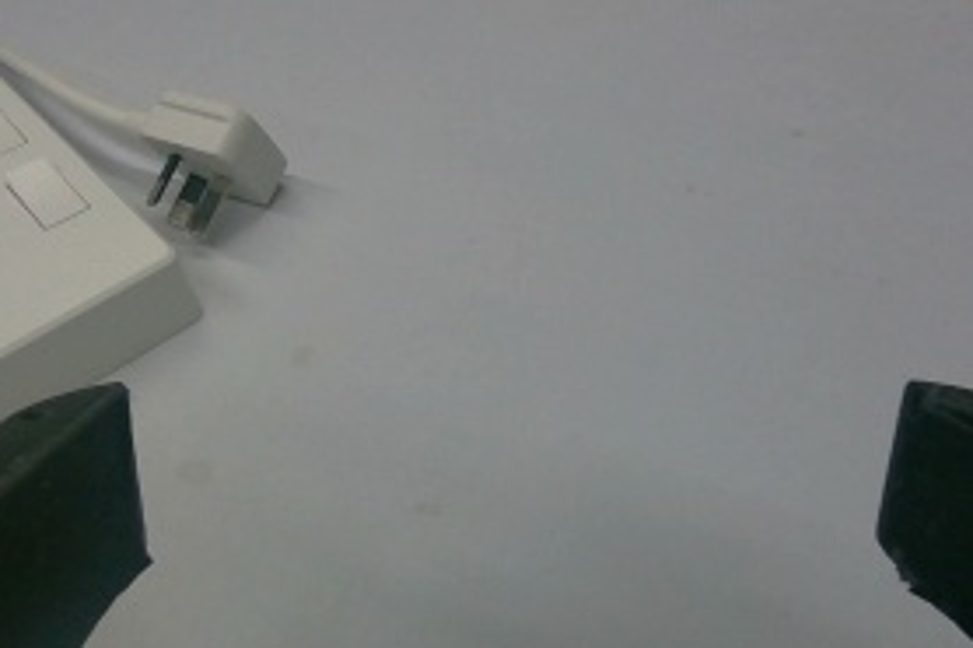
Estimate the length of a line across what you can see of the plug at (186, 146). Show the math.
Actual size: about 3.6 cm
Endpoints: (151, 111), (237, 197)
Size in pixels = sqrt((237 - 151)^2 + (197 - 111)^2) = 122 px
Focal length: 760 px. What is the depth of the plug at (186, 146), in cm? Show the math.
Distance from the camera = focal length * actual size / size in pixels = 760 * 3.6 / 122 = 22.4 cm
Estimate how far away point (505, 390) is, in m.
0.20
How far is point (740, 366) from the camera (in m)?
0.20
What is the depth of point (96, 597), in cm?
7.9
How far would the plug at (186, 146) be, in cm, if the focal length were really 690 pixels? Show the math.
Distance from the camera = focal length * actual size / size in pixels = 690 * 3.6 / 122 = 20.4 cm
